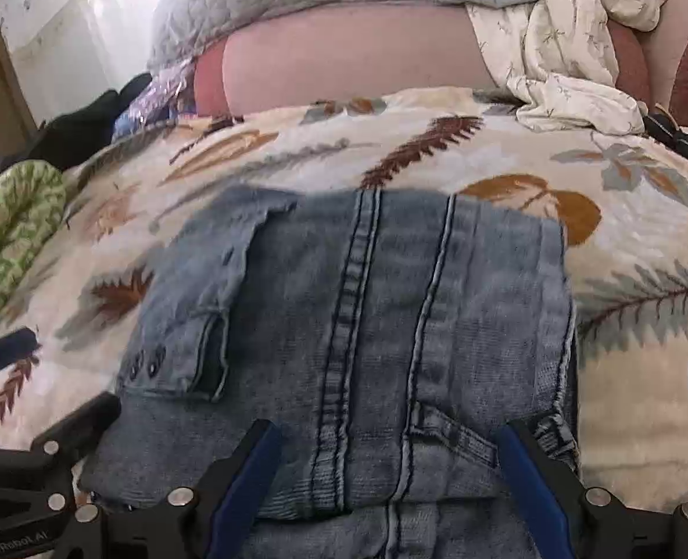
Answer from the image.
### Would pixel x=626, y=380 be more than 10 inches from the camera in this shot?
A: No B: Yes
A: No

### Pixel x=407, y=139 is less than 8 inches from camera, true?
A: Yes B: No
B: No

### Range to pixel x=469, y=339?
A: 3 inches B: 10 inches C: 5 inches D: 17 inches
C: 5 inches

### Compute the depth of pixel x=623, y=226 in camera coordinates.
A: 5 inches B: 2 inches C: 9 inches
C: 9 inches

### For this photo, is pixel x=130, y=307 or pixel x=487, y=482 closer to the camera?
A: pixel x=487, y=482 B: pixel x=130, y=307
A: pixel x=487, y=482

